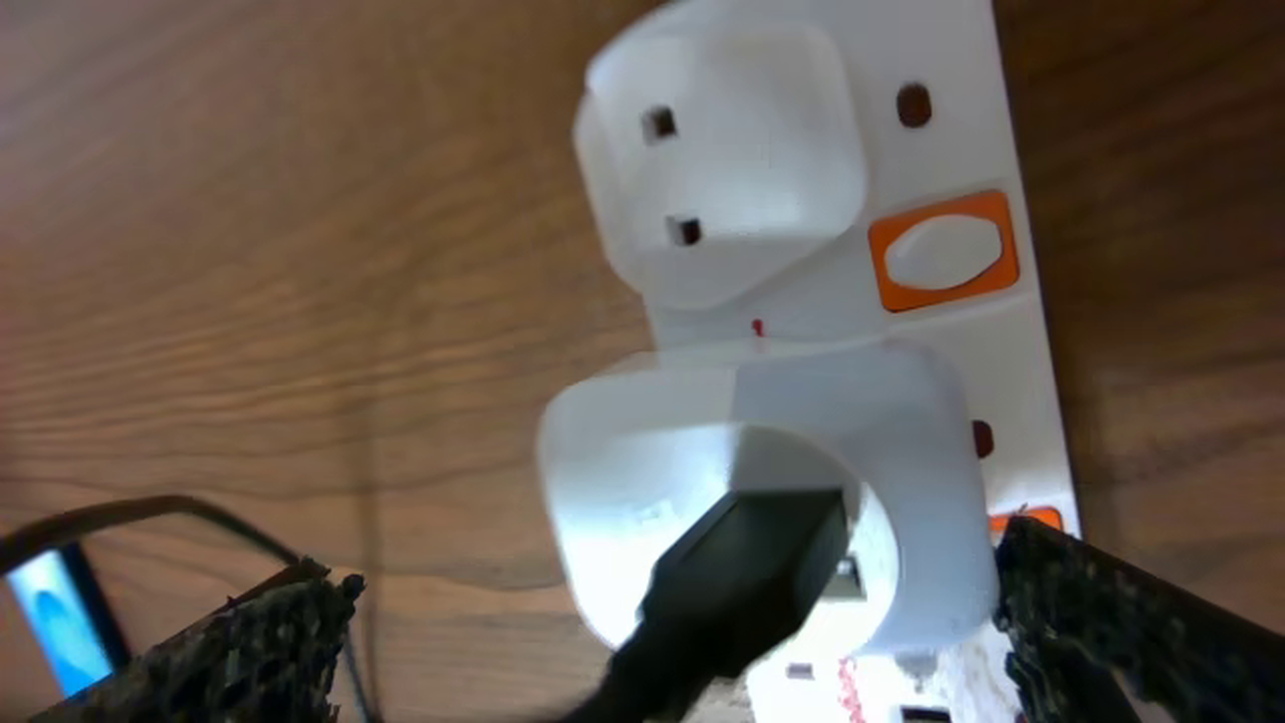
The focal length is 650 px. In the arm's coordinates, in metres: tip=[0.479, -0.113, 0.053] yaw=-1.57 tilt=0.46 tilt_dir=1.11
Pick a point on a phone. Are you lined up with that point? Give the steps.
Phone: pixel (55, 585)
Where the gripper would land: (651, 577)
Offset right in the image: about -0.344 m
Offset up in the image: about -0.128 m
Image right, in the arm's axes = (cos(yaw), sin(yaw)) = (cos(-1.57), sin(-1.57)) = (0.001, -1.000)
Image up, in the arm's axes = (-sin(yaw), cos(yaw)) = (1.000, 0.001)
Move = offset right * image right + offset up * image up = -0.344 * (0.001, -1.000) + (-0.128) * (1.000, 0.001) = (-0.128, 0.344) m
Goal = tip + move = (0.479, -0.113) + (-0.128, 0.344) = (0.351, 0.231) m
Distance to move = sqrt((-0.128)^2 + 0.344^2) = 0.367 m
Lined up (within 0.02 m)? 0.367 >= 0.02, so no
